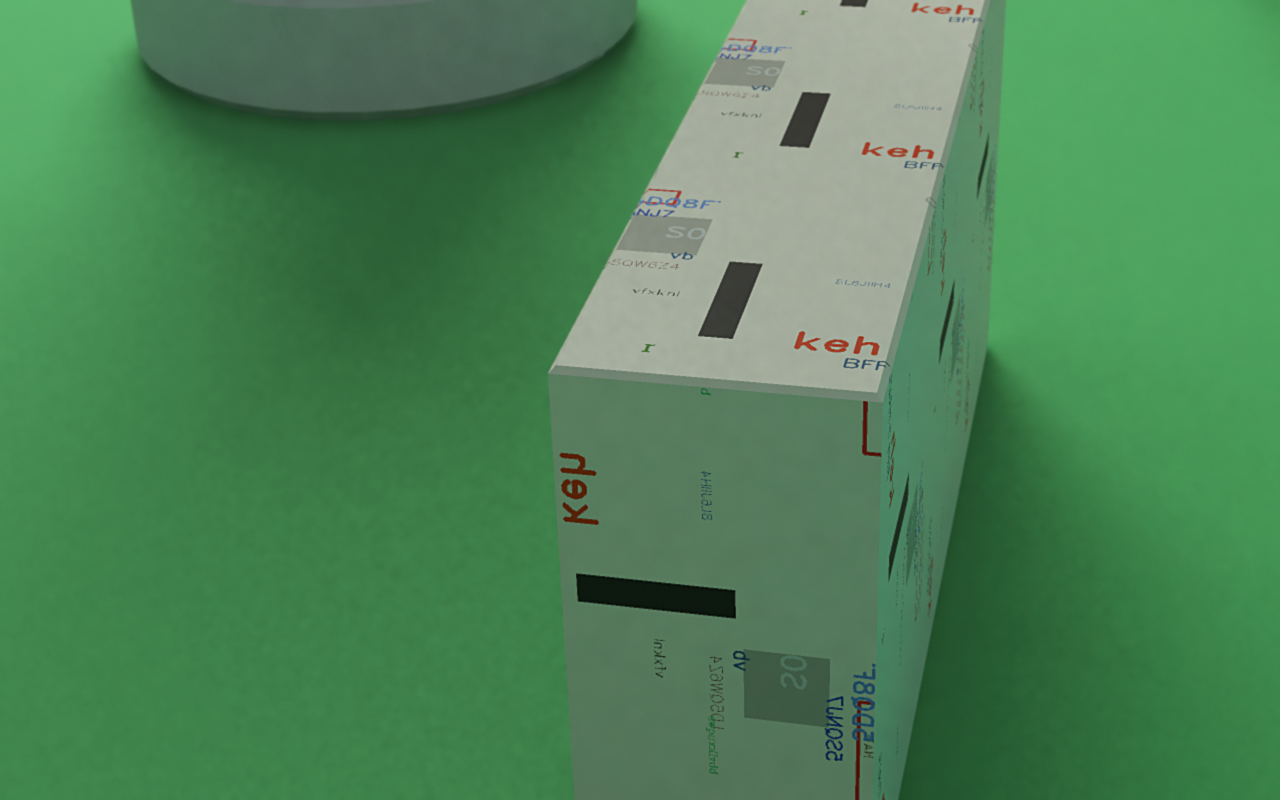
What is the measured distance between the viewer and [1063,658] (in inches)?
13.87

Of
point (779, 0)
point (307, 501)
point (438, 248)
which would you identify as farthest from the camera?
point (438, 248)

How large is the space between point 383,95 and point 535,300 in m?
0.104

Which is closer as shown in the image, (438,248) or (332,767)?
(332,767)

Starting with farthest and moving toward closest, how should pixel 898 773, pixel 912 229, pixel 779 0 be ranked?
pixel 779 0 → pixel 898 773 → pixel 912 229

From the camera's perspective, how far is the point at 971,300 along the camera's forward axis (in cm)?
38.3

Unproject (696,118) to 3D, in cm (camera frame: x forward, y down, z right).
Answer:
(32.5, -4.1, 0.8)

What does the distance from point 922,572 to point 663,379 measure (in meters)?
0.086

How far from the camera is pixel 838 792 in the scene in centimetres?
28.5

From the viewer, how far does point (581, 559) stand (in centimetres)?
27.5

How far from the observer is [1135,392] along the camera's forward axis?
0.423 metres

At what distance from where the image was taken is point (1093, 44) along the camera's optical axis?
0.578 metres

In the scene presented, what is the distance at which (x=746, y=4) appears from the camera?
366 mm

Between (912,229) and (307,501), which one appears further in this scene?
(307,501)

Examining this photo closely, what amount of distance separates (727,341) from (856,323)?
0.016m

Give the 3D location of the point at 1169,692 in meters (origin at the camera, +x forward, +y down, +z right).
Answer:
(0.344, 0.045, 0.082)

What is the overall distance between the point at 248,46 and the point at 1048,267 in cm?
20.5

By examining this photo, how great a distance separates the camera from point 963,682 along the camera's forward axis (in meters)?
0.348

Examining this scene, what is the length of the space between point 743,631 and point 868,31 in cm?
12.0

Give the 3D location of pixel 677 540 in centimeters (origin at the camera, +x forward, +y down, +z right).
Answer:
(27.1, 1.7, 0.5)

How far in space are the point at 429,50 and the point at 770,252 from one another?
0.886 ft

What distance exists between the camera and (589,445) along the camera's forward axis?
26.6 centimetres

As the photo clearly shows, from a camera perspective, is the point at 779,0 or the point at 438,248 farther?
the point at 438,248
